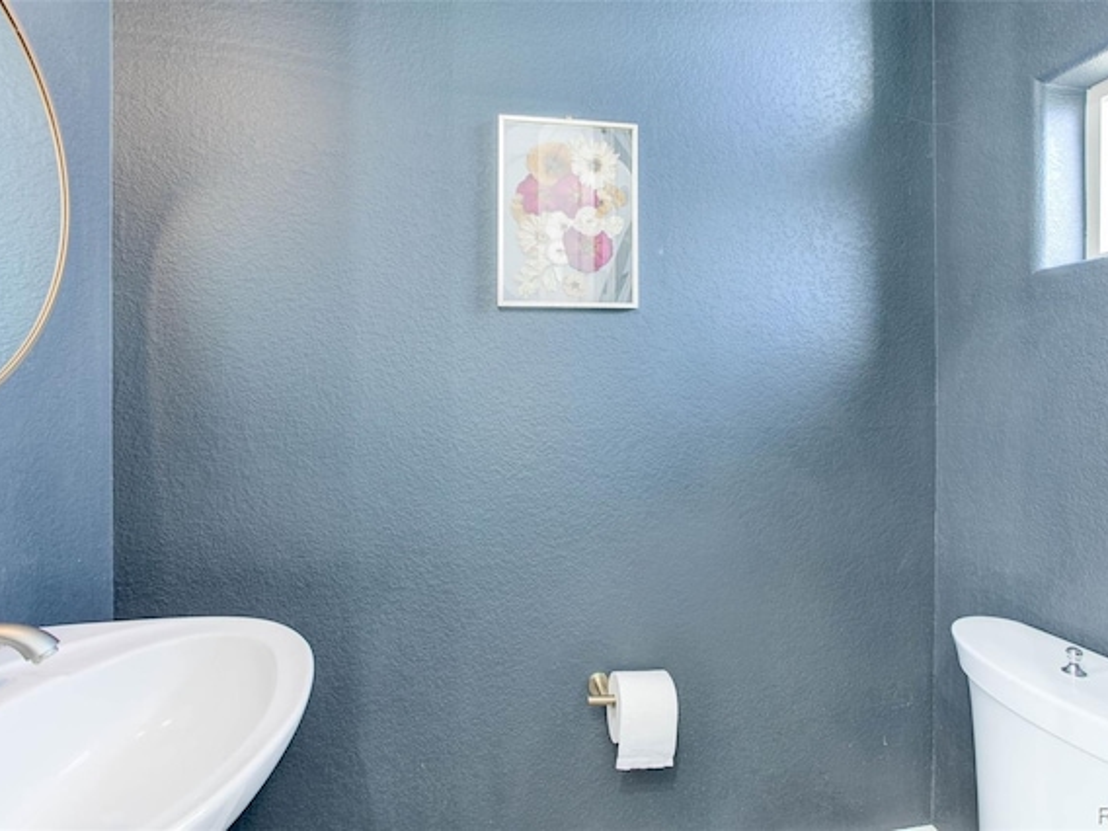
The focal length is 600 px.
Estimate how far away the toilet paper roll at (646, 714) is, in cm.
122.2
